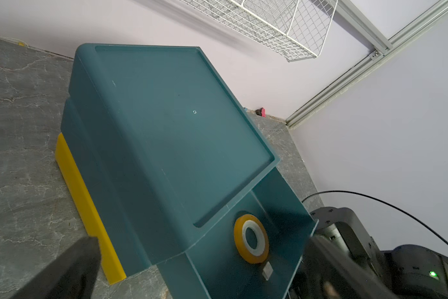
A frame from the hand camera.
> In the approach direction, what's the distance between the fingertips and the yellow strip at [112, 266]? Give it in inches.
Projected onto the approach axis, the distance from the fingertips to the yellow strip at [112, 266] comes to 4 in.
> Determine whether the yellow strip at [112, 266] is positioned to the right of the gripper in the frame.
no
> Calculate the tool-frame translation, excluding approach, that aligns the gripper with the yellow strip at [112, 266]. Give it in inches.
The alignment correction needed for the yellow strip at [112, 266] in the gripper frame is 4 in left and 8 in down.
